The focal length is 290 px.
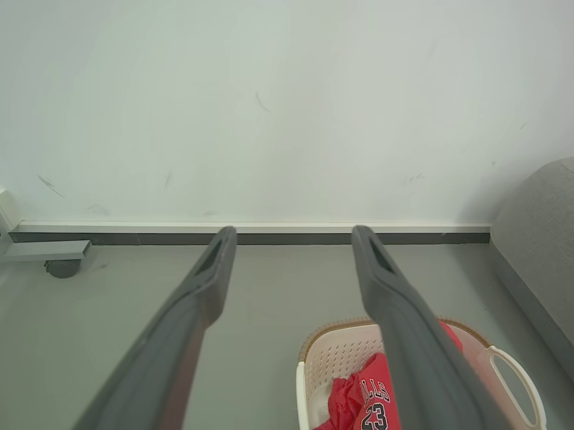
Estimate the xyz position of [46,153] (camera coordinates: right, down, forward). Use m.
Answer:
(-0.477, -0.122, 0.564)

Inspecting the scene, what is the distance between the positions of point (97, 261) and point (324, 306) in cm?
52.2

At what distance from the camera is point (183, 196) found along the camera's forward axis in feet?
2.12

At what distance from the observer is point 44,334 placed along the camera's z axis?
1.732ft

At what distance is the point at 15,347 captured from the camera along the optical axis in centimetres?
50.4

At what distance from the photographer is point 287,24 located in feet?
1.53

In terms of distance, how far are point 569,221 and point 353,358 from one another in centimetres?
43.6

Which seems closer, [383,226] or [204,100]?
[204,100]

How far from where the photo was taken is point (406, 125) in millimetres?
588

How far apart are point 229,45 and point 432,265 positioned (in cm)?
66.0

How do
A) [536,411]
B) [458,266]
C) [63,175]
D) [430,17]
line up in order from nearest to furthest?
1. [536,411]
2. [430,17]
3. [63,175]
4. [458,266]

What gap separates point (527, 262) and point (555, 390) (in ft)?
0.74

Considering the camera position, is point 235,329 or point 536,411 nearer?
point 536,411

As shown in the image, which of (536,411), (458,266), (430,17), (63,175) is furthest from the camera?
(458,266)

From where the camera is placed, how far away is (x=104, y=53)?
473mm

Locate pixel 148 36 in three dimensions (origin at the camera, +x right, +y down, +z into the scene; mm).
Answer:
(-228, -293, 463)

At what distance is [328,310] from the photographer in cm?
60.9

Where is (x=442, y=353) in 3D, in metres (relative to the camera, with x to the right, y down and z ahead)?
(0.033, 0.030, 0.063)

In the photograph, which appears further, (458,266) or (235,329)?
(458,266)

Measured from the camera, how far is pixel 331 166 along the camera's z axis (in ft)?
2.08

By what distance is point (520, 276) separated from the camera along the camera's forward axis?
1.859 feet

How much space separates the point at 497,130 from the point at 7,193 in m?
1.05

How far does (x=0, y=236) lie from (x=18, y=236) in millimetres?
80
